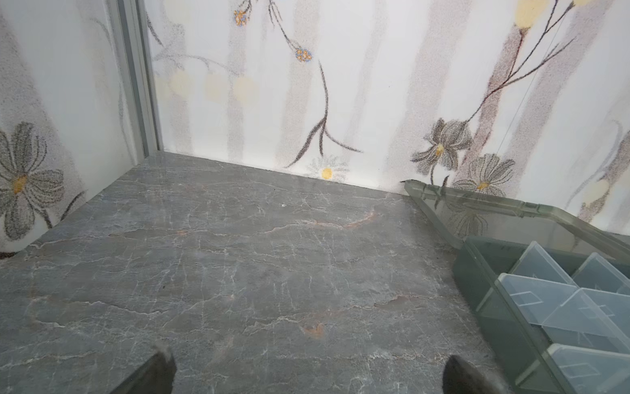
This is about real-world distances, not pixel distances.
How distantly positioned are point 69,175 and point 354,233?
371 millimetres

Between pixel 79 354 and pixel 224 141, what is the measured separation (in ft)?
1.176

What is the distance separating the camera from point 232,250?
29.1cm

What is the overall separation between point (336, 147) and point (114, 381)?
0.408 metres

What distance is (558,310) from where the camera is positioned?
257 mm

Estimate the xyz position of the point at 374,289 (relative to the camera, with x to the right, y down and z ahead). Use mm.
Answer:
(62, 91, 281)

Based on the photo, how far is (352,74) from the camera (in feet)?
1.425

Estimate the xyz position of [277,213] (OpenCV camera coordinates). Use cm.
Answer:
(-5.1, 2.2, 36.3)

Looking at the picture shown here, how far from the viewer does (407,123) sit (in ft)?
1.531

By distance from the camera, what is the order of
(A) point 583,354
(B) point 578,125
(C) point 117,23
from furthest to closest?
(B) point 578,125
(C) point 117,23
(A) point 583,354

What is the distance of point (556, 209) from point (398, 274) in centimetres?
41.6

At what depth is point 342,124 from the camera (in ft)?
1.537

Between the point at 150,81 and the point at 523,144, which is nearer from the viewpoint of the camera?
the point at 150,81

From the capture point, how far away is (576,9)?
395 millimetres

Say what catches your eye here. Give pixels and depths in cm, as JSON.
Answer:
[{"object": "aluminium post", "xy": [133, 63], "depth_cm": 39.6}, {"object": "case", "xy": [473, 273], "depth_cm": 28.1}]

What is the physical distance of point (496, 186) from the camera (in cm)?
51.4

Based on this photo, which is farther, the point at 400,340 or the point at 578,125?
the point at 578,125

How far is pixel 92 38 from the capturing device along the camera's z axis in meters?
0.344
